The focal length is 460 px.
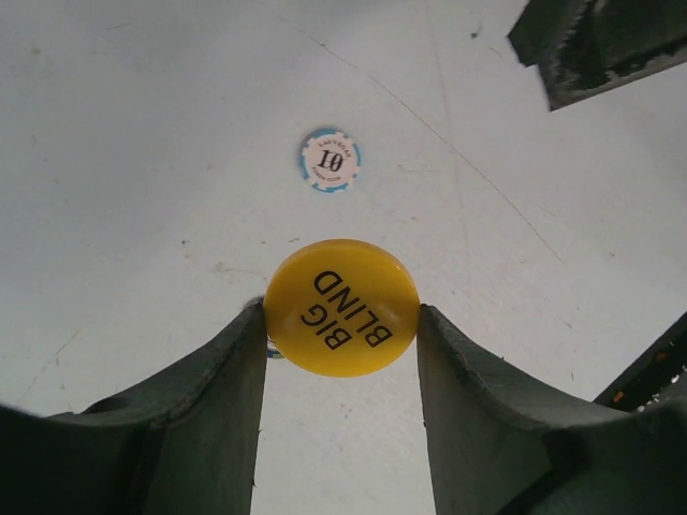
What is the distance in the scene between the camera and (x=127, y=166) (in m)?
0.316

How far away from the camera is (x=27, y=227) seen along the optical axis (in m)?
0.320

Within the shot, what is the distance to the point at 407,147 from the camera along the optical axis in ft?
1.039

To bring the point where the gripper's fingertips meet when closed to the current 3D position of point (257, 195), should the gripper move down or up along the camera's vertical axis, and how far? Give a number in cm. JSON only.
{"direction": "up", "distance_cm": 6.1}

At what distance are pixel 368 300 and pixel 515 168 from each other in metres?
0.222

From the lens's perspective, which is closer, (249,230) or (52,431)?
(52,431)

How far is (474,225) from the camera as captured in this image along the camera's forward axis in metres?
0.324

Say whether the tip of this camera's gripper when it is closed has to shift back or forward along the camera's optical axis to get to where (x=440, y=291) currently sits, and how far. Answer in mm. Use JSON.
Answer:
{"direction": "forward", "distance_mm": 179}

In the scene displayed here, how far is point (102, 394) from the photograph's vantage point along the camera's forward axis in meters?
0.335

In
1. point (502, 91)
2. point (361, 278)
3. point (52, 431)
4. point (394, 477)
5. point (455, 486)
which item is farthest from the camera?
point (394, 477)

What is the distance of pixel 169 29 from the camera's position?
0.306 m

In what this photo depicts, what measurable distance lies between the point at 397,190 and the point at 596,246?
148 mm

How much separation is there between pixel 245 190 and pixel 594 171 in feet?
0.799

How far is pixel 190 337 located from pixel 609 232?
308 millimetres

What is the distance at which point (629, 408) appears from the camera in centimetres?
34.1

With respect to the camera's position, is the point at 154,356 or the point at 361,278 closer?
the point at 361,278

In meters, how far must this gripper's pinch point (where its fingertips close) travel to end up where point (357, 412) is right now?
0.213

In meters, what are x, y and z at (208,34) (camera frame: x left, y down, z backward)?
(0.090, -0.148, -0.306)

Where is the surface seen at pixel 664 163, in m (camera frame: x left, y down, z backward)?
(-0.226, -0.066, -0.319)

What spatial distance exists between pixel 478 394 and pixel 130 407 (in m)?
0.056

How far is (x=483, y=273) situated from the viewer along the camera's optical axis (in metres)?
0.328

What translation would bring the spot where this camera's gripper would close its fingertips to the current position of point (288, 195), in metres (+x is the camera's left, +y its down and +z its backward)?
(0.038, -0.061, -0.170)

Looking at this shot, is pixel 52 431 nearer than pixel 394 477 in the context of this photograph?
Yes

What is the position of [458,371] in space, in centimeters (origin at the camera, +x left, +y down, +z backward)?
(-2.3, 2.2, -8.9)

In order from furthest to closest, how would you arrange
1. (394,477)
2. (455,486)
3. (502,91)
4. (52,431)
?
(394,477)
(502,91)
(455,486)
(52,431)

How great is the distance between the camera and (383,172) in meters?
0.319

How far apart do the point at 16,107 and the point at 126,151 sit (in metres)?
0.078
